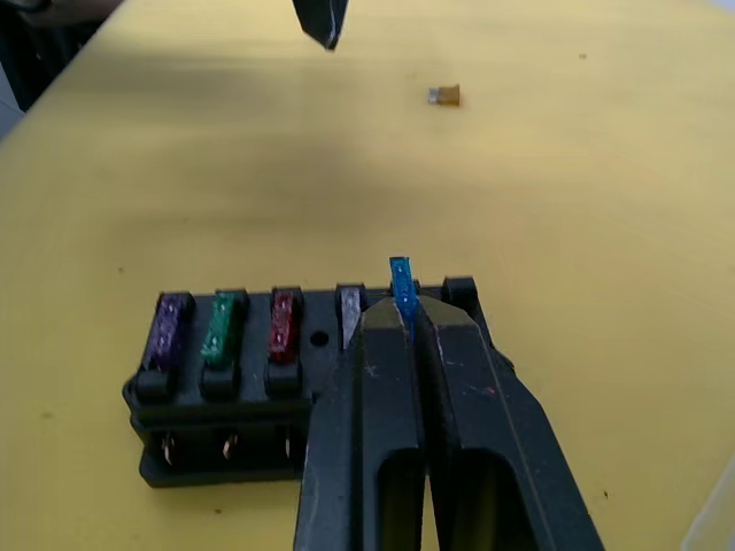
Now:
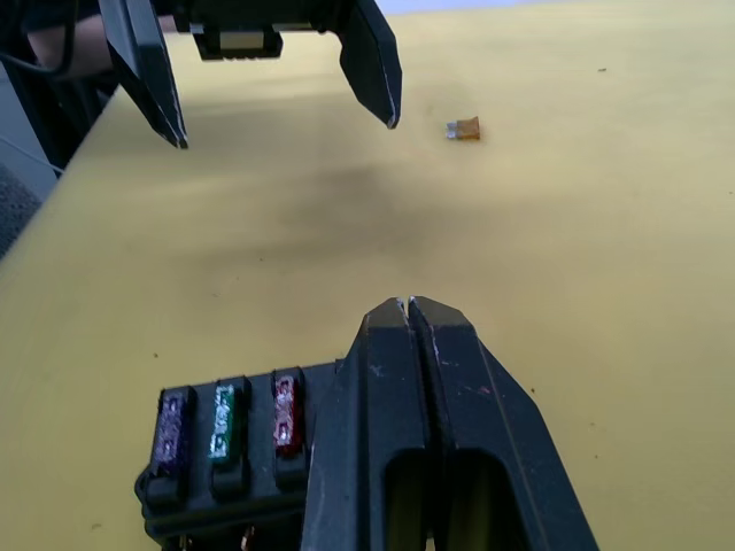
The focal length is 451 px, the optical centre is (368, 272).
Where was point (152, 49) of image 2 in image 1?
moved
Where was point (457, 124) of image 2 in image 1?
[439, 90]
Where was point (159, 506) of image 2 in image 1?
moved
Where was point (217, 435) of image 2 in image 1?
moved
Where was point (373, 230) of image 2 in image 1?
[348, 179]
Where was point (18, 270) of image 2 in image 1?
out of view
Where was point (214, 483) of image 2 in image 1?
moved
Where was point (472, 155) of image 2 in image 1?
[451, 120]
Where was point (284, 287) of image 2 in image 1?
[253, 225]
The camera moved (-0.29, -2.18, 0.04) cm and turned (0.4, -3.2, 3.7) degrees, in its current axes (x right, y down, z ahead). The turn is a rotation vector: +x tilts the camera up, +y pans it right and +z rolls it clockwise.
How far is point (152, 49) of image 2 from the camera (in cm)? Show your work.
Match in image 1: it moved, so can't triangulate
Estimated depth: about 15.0 cm
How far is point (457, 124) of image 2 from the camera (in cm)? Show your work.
Match in image 1: (439, 90)
Lens distortion: small
With the camera's turn undone = (439, 90) rotated by (-0.4, 3.2, -3.7) degrees = (453, 87)
Shift in y = 87 - 124 = -37 px
Pixels from centre = 87 - 272 = -185 px
Depth = (focal length * move down - pixels from centre * move ahead) / shift = (451 * (-2.18) - (-185) * 0.04) / (-37) = (-983.18 - (-7.4)) / (-37) = -975.78 / (-37) = 26.4 cm
